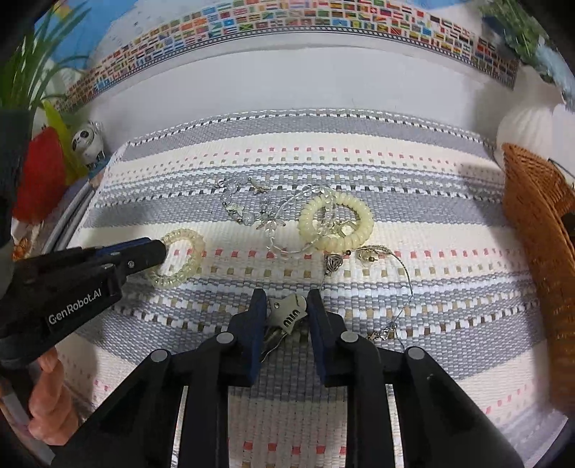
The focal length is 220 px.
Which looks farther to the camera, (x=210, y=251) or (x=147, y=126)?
(x=147, y=126)

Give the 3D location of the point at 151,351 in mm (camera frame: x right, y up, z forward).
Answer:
(-91, -75, 114)

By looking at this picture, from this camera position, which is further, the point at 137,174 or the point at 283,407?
the point at 137,174

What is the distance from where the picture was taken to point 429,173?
18.8 cm

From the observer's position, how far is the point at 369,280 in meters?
0.133

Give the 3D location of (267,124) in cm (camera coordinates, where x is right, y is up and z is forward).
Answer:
(-2.4, 13.9, 24.3)

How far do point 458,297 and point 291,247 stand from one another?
126 mm

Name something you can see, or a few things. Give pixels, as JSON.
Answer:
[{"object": "vase", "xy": [532, 122]}]

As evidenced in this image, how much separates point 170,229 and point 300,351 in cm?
14.6

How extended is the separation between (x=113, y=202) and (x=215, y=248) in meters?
0.182

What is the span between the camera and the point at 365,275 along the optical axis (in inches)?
5.33

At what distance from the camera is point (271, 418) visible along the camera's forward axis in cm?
9.0

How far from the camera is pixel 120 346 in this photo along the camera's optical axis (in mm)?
115

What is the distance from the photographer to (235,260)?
15.1 cm

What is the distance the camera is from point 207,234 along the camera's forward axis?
0.548 feet

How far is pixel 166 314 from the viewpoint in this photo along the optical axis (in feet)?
0.425

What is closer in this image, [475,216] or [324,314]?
[324,314]

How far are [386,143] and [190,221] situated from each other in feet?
0.719
